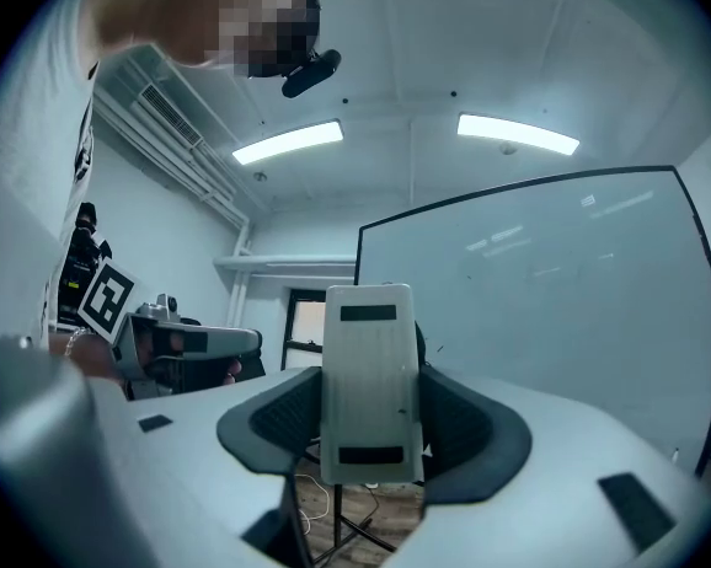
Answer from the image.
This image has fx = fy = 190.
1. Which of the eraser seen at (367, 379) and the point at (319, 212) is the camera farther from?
point at (319, 212)
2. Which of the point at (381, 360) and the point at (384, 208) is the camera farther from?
point at (384, 208)
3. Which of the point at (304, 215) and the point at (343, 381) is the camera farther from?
point at (304, 215)
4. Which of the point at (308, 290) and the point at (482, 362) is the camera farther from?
point at (308, 290)
